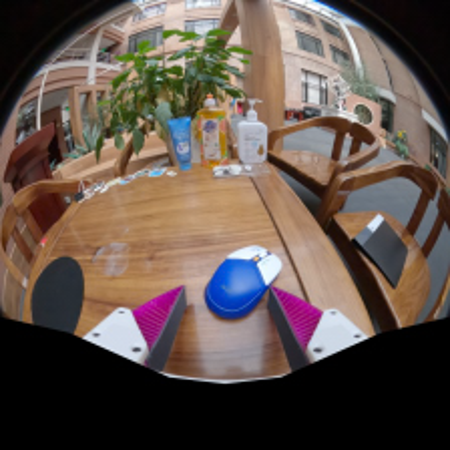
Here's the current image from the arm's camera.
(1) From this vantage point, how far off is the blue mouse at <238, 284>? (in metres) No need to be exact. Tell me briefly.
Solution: The blue mouse at <238, 284> appears at a camera distance of 0.17 m.
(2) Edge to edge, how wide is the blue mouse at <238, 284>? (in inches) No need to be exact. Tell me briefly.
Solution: To grasp the blue mouse at <238, 284>, the gripper must open about 2 in.
